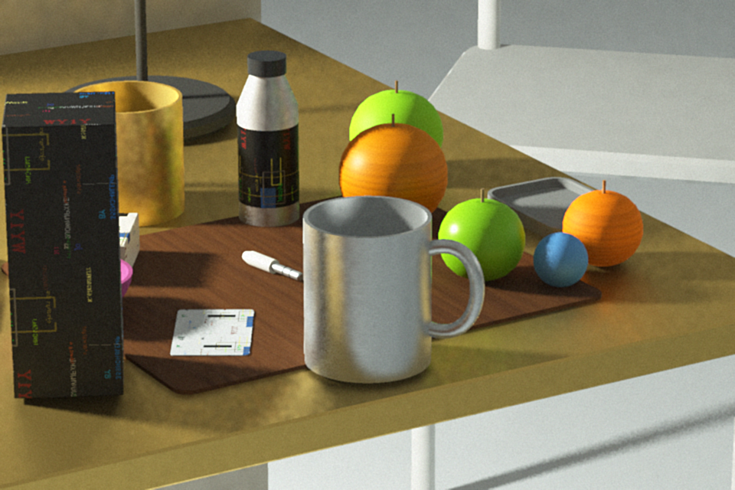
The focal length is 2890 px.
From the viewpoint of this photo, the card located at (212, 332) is 2.0 metres away.
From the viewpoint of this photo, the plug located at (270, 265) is 2.1 metres away.
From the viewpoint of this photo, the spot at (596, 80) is 3.5 metres away.
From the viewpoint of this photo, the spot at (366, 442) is 3.6 metres away.
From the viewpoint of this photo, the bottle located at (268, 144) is 2.2 metres away.
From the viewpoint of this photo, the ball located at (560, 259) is 2.1 metres away.
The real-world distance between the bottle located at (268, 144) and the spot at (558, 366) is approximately 0.3 metres.
